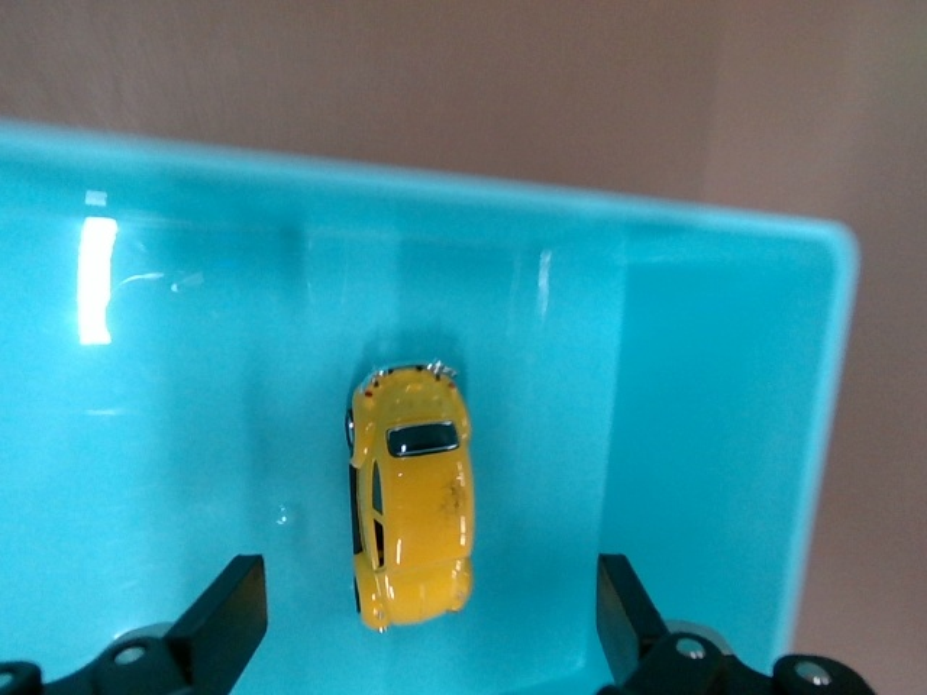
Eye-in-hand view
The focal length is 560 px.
Counting only the direction the gripper points, the car is ahead of the jaw tips by 29 mm.
The sideways and vertical offset from the gripper's axis to the car is 8 mm to the left and 5 mm up.
